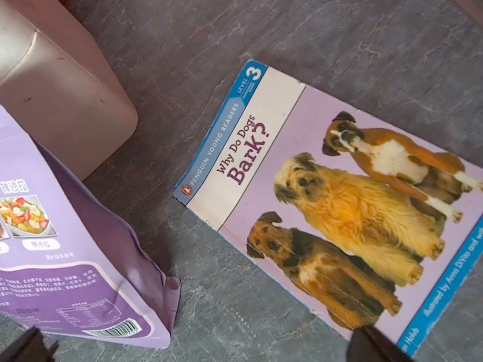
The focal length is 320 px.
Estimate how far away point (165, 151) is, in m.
0.355
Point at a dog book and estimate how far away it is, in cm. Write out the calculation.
Pixel: (350, 200)
Edge pixels: (290, 292), (386, 123)
Apparent span = √((386 - 290)² + (292 - 123)²) = 194 px
Real span ≈ 15.0 cm
Depth = focal length · real span / apparent span = 320 · 15.0 / 194 = 24.7 cm
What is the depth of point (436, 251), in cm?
23.1
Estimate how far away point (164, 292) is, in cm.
28.8
